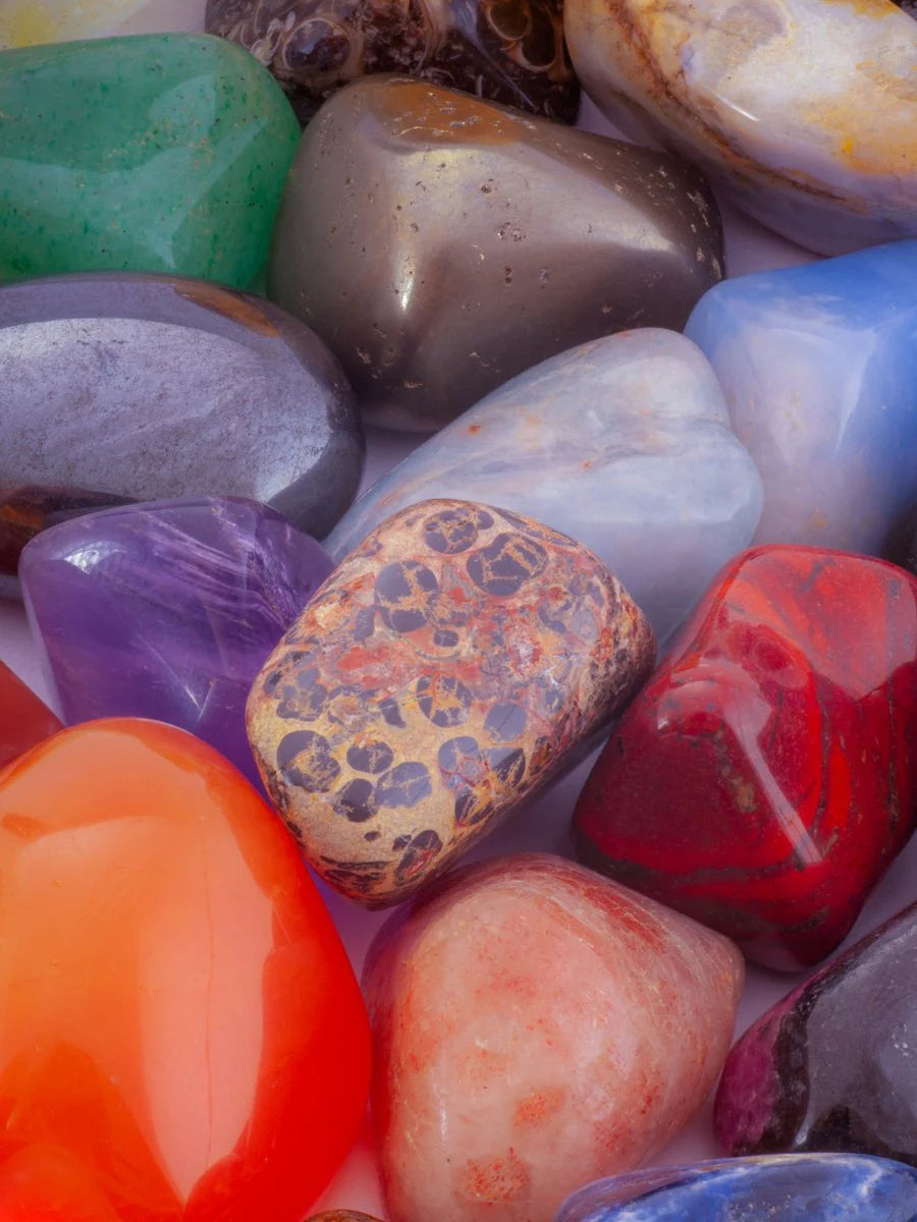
**Question:** Estimate the physical length of the metallic gray stone near (478, 242) from the picture.
**Answer:** 28 mm

**Question:** Looking at the picture, what's the actual width of the leopard skin jasper stone near (439, 690)?
**Answer:** 14 mm

**Question:** Order the leopard skin jasper stone near (439, 690) and the metallic gray stone near (478, 242) by distance to the camera: which is closest?
**Answer:** the leopard skin jasper stone

**Question:** Can you estimate how wide the metallic gray stone near (478, 242) actually is?
**Answer:** 18 mm

**Question:** How wide is the pale blue stone near (597, 464) where the fingers would close on it?
**Answer:** 17 mm

